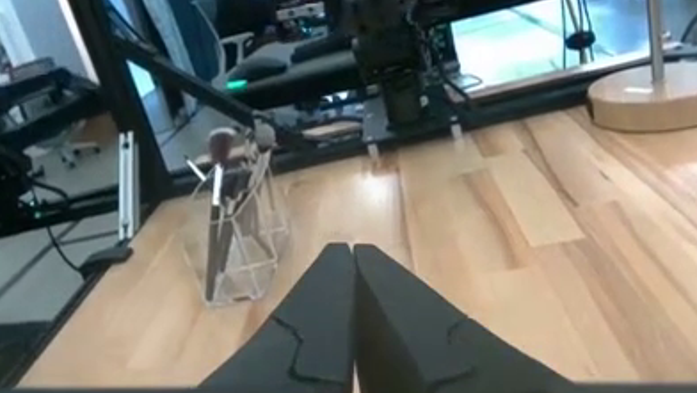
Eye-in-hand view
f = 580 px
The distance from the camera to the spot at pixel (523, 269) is 44.6 cm.
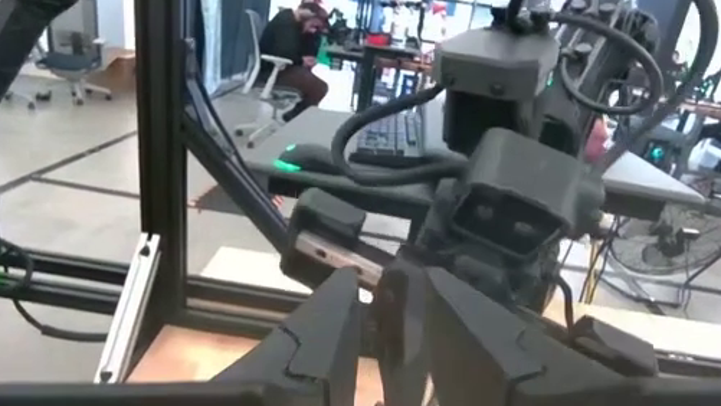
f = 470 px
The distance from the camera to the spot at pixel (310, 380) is 5.7 cm.
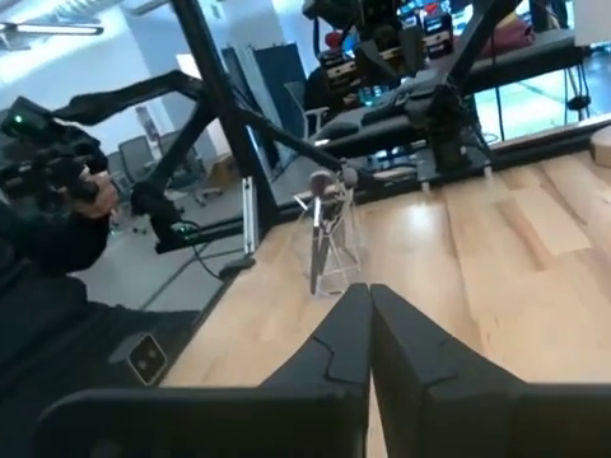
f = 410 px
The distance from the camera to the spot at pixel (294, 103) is 510.6 cm.
